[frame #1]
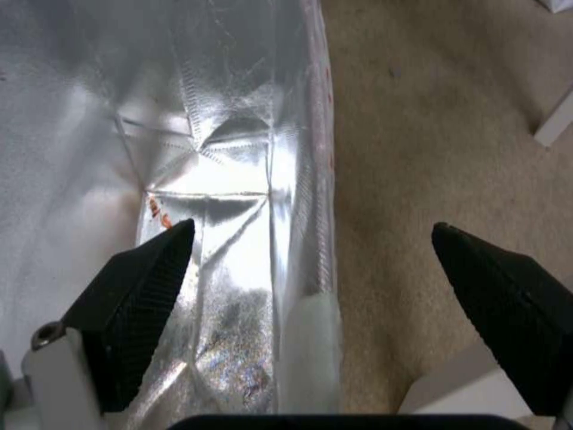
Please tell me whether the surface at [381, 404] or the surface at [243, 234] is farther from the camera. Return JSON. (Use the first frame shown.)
{"result": "surface at [243, 234]"}
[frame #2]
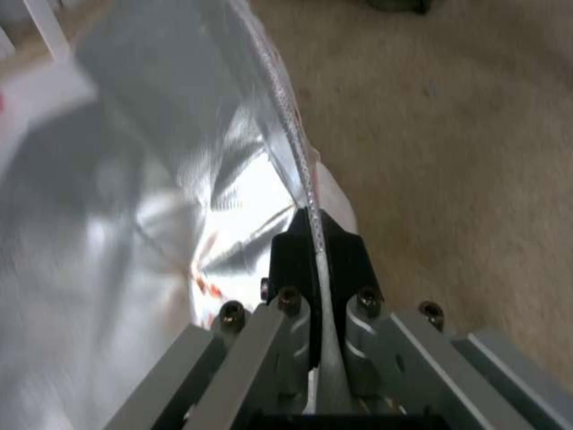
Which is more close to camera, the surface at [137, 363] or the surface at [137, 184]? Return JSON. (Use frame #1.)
{"result": "surface at [137, 363]"}
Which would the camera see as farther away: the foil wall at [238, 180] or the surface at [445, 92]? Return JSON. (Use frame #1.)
{"result": "surface at [445, 92]"}
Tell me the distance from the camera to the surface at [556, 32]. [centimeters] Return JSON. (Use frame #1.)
{"result_cm": 74.5}
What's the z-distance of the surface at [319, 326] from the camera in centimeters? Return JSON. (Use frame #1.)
{"result_cm": 11.0}
